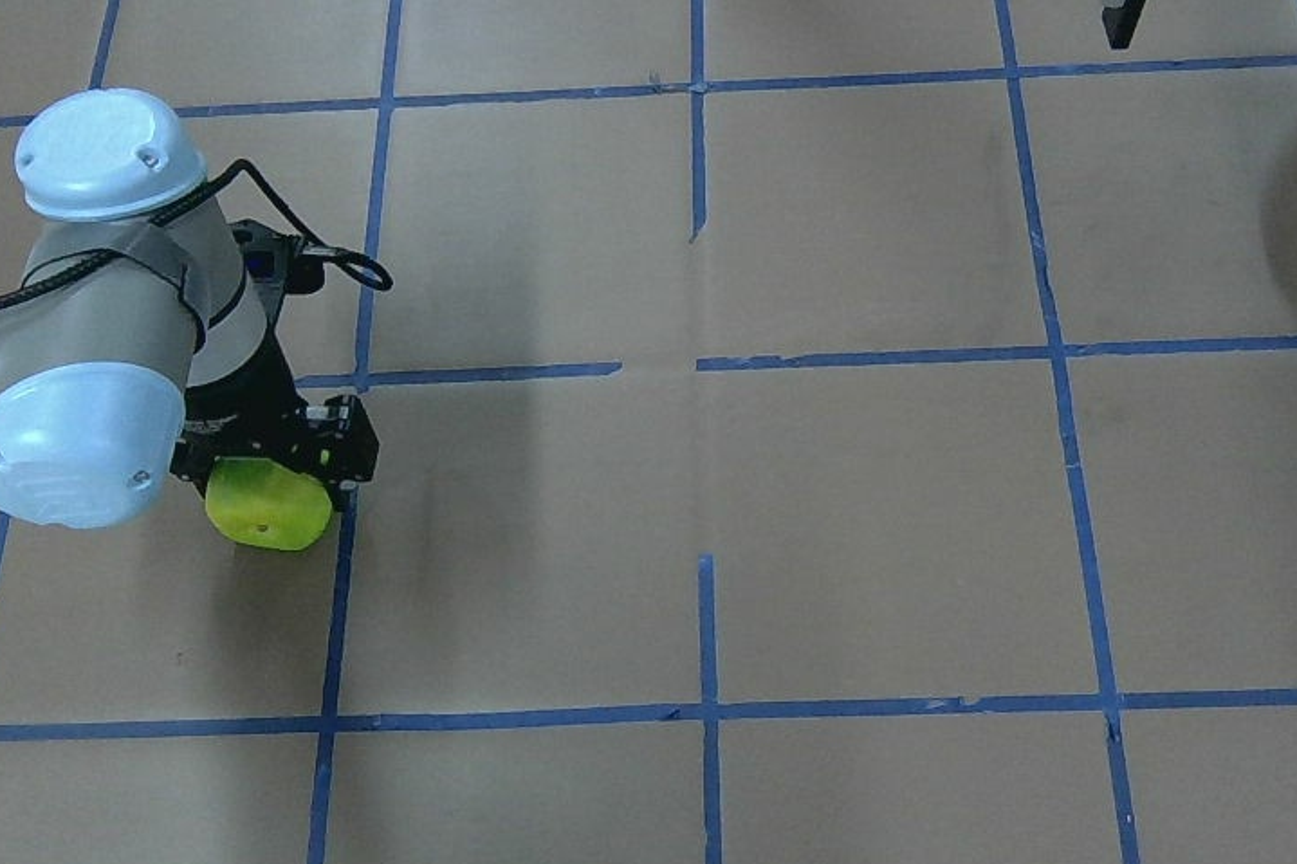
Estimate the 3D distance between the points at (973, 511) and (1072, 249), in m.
0.21
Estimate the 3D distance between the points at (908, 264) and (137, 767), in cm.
61.2
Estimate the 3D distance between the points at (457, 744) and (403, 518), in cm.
15.6
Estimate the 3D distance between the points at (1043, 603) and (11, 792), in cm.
66.0
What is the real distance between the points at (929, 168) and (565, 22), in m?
0.32
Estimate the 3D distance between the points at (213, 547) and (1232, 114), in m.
0.80
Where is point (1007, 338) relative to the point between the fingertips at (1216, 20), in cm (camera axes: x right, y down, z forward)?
-1.2, 13.1, 31.1
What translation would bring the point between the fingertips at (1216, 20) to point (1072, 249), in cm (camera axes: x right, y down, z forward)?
4.2, 6.7, 33.8
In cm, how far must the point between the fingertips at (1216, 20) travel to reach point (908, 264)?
35.5
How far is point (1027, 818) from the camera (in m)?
0.75
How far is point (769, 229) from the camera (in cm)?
92.6
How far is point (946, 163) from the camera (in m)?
0.94
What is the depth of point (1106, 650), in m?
0.79
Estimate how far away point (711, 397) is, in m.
0.87
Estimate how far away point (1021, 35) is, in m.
0.99
